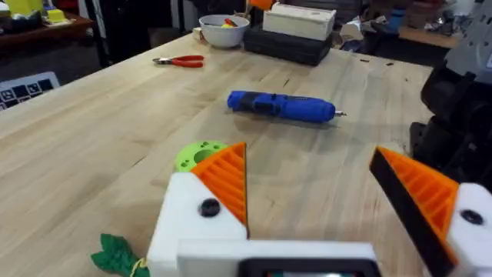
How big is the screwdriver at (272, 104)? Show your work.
Physical size ≈ 23.6 cm
Opposite edges: (227, 98), (346, 114)
Size in the image = √((346 - 227)² + (114 - 98)²) = 120 px
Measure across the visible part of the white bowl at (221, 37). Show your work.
Physical size ≈ 12.5 cm
Opposite edges: (202, 31), (244, 31)
Size in the image = 244 - 202 = 42 px
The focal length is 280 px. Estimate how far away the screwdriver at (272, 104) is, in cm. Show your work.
Distance from the camera = focal length × physical size / size in the image = 280 × 23.6 / 120 = 55.1 cm
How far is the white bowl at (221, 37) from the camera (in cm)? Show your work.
Distance from the camera = focal length × physical size / size in the image = 280 × 12.5 / 42 = 83.3 cm
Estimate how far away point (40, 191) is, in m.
0.371
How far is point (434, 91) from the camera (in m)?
0.382
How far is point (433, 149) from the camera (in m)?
0.432
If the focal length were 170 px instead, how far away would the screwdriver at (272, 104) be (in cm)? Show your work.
Distance from the camera = focal length × physical size / size in the image = 170 × 23.6 / 120 = 33.4 cm
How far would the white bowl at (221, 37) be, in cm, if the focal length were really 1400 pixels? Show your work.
Distance from the camera = focal length × physical size / size in the image = 1400 × 12.5 / 42 = 416.7 cm
